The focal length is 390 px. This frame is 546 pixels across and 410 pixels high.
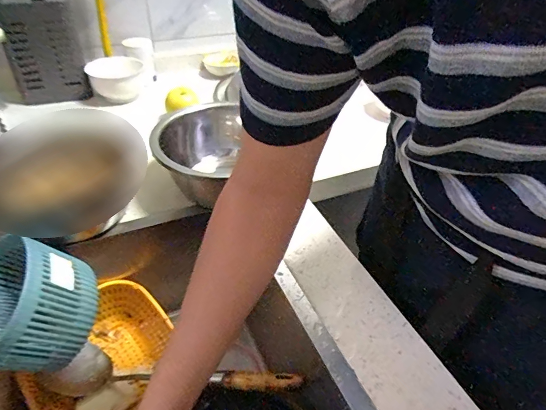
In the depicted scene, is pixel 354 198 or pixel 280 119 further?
pixel 354 198

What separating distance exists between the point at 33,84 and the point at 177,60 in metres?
0.331

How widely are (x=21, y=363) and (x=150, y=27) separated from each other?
2.637ft

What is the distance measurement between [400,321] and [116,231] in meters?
0.415

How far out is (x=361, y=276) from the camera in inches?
20.53

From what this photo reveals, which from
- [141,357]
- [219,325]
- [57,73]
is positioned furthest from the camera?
[57,73]

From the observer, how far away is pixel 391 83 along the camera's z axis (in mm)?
291

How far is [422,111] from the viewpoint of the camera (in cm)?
26.2

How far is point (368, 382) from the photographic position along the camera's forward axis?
41.4cm

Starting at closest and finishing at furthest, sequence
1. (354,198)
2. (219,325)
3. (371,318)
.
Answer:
(219,325)
(371,318)
(354,198)

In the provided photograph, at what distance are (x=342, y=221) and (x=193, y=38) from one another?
2.091 feet

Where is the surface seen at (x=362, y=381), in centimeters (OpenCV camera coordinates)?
(9.5, 18.8, 41.4)

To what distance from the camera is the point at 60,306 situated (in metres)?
0.441

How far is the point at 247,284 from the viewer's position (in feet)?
1.366

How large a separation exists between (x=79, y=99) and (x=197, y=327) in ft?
2.339

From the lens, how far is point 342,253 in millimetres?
552

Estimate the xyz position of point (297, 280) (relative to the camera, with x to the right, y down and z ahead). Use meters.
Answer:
(0.032, 0.100, 0.513)

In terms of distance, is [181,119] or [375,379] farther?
[181,119]

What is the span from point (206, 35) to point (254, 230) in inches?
31.27

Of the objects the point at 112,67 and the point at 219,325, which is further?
the point at 112,67

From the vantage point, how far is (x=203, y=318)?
401 millimetres

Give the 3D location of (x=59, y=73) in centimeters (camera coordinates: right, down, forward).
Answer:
(-45.6, -28.0, 82.6)

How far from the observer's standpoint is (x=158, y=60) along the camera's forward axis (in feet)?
3.147
